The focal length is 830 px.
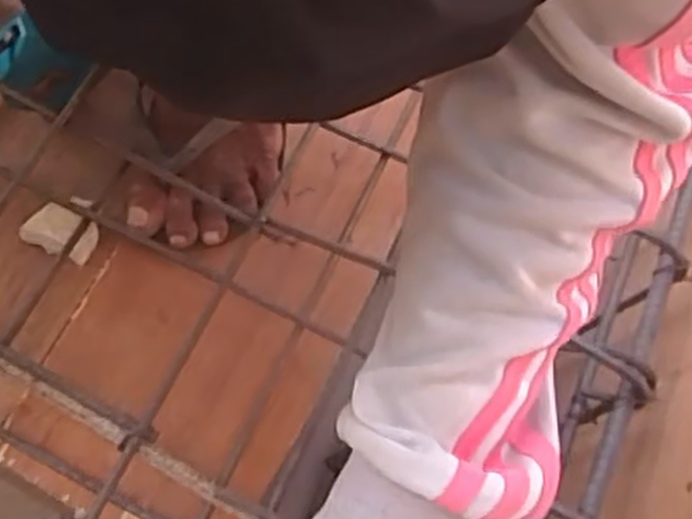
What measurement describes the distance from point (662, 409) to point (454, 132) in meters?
0.293

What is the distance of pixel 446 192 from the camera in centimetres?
36.4

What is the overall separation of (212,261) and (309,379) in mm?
102

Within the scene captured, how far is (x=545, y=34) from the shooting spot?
309 millimetres

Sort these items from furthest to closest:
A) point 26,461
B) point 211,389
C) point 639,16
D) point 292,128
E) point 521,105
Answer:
point 292,128 → point 211,389 → point 26,461 → point 521,105 → point 639,16

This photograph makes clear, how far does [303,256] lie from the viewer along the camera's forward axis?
0.591 metres

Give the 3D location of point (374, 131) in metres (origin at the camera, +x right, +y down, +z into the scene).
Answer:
(0.018, -0.095, 0.628)

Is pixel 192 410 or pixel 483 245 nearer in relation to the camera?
pixel 483 245

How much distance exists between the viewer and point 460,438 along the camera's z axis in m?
0.368

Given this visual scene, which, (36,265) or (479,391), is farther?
(36,265)

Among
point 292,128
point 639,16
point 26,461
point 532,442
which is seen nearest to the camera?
point 639,16

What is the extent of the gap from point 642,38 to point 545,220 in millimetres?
77

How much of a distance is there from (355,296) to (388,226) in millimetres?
63

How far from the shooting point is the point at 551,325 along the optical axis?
1.170 feet

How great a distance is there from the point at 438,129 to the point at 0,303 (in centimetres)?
32.8

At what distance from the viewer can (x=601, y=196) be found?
0.348m

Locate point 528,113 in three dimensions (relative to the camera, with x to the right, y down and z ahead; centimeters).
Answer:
(6.7, -5.6, 33.6)

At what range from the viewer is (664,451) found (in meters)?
0.538

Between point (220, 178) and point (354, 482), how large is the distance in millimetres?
267

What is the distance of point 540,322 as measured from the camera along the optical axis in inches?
13.97

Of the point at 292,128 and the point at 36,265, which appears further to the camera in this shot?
the point at 292,128

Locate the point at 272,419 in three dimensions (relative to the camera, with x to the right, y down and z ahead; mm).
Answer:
(-50, 105, 546)

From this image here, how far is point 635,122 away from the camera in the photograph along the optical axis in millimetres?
327
